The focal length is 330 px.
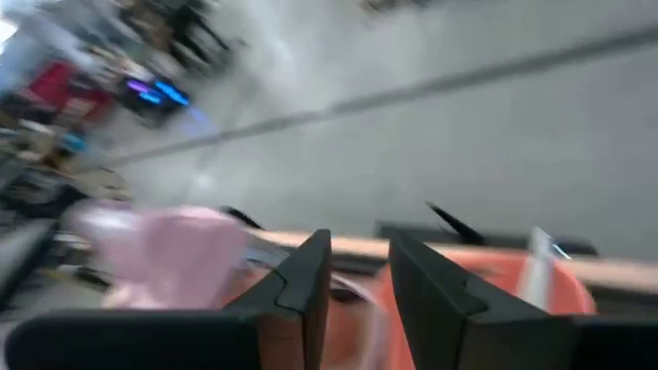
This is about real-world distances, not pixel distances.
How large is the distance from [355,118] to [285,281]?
2194mm

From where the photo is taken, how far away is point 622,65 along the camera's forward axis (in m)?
1.324

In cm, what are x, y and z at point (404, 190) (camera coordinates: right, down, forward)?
(35.8, 2.0, 159.4)

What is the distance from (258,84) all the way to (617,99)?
313.8 cm

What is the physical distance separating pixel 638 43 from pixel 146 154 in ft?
16.080

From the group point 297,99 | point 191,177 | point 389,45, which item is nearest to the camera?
point 389,45

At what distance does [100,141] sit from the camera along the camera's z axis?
536.1 cm

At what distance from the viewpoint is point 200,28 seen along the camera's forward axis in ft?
15.080

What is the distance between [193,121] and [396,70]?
2.913 m

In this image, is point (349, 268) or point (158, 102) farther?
point (158, 102)

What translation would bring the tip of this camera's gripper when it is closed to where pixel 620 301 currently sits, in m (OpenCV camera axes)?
(0.200, 0.065, 0.131)

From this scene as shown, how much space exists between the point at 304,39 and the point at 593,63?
2.871 meters

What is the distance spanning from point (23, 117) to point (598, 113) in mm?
6201

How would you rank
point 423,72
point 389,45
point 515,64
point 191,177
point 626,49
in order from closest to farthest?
point 626,49, point 515,64, point 423,72, point 389,45, point 191,177

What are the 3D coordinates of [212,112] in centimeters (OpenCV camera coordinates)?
(-140.6, -88.8, 400.7)

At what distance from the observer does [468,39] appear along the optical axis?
2.001 meters

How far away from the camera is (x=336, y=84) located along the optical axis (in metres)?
2.628

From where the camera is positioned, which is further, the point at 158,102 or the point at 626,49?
the point at 158,102

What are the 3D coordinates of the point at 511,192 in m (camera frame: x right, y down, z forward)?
(0.699, 0.024, 1.278)

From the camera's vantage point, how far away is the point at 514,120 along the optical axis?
57.53 inches

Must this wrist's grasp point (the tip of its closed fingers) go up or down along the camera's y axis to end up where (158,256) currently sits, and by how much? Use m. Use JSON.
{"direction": "down", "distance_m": 0.021}

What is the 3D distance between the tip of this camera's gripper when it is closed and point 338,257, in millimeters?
298

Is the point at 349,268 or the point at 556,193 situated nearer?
the point at 349,268

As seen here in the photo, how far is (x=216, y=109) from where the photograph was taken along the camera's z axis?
156.85 inches

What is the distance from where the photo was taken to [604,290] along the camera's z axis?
24.9 centimetres

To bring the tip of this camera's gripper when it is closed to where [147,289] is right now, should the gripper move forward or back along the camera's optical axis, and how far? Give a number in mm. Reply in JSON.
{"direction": "forward", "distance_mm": 79}

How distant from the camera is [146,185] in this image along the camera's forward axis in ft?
12.522
